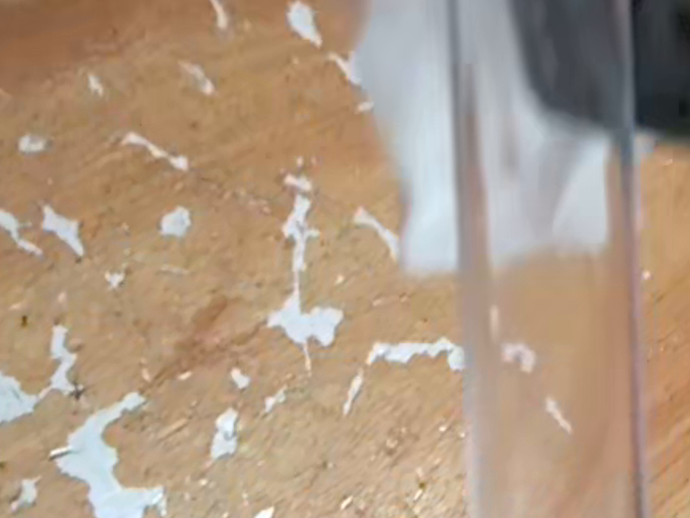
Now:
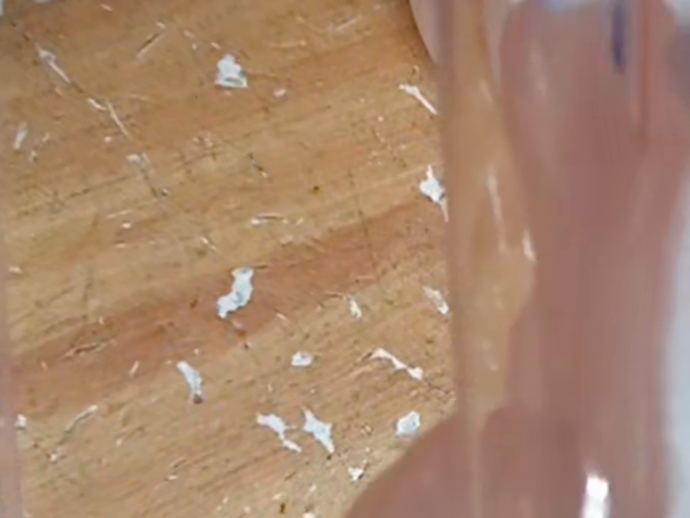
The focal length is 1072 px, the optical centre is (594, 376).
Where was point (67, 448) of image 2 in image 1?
out of view
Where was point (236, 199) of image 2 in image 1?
out of view
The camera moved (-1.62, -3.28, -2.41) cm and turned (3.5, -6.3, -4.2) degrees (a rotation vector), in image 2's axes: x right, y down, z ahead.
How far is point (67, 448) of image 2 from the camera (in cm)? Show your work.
Match in image 1: out of view, so can't triangulate
Depth ≈ 22.2 cm
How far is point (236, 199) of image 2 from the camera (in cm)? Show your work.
Match in image 1: out of view, so can't triangulate
Depth ≈ 23.6 cm
